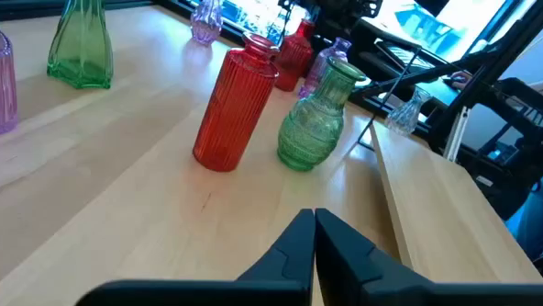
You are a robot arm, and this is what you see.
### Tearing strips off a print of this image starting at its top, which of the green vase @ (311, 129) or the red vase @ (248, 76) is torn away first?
The red vase.

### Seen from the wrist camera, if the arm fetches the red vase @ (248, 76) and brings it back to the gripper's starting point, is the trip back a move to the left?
No.

